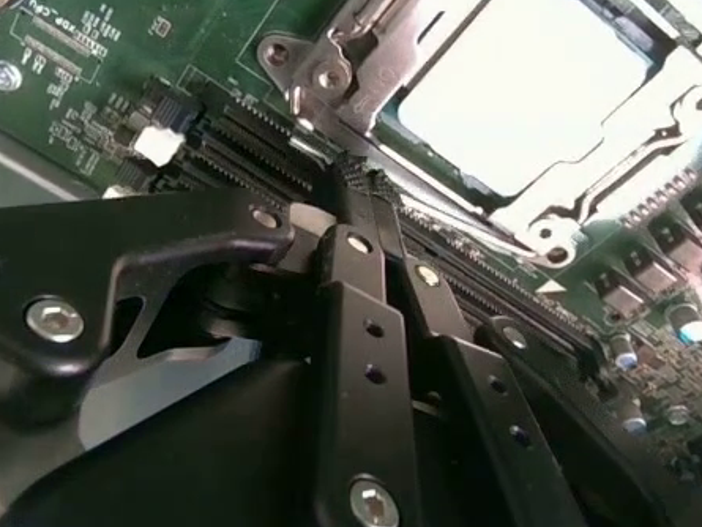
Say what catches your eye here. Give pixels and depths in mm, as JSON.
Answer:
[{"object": "cpu cover", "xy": [401, 10], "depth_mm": 130}]

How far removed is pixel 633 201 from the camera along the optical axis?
166mm

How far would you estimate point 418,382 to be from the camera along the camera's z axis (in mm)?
105

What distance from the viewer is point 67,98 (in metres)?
0.153

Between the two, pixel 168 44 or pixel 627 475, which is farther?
pixel 168 44

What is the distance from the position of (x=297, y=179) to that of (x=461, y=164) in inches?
1.66

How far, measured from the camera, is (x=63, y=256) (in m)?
0.077

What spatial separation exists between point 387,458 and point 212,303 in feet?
0.156

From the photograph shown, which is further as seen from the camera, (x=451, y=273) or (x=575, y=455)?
(x=451, y=273)

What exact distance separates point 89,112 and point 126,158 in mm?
22

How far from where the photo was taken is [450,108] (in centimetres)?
14.3

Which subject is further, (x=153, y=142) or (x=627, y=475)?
(x=153, y=142)

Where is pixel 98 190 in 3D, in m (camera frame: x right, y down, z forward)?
(-0.071, -0.021, 0.170)

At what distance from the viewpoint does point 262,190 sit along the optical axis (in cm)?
16.5

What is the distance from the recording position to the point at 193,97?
0.141m

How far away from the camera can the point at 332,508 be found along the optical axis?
0.202ft

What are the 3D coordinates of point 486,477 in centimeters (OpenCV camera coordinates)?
(1.6, 2.6, 7.9)
